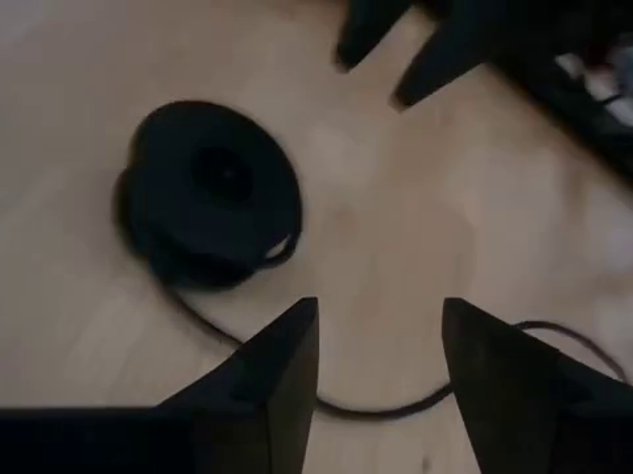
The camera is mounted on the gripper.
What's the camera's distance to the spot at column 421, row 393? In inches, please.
~8.0 in
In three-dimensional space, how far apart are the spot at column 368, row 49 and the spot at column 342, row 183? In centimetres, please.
~7.8 cm
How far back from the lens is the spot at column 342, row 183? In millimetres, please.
~233 mm
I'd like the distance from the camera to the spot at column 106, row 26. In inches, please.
~7.9 in
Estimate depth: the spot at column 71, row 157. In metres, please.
~0.170 m
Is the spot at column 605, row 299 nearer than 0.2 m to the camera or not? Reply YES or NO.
NO
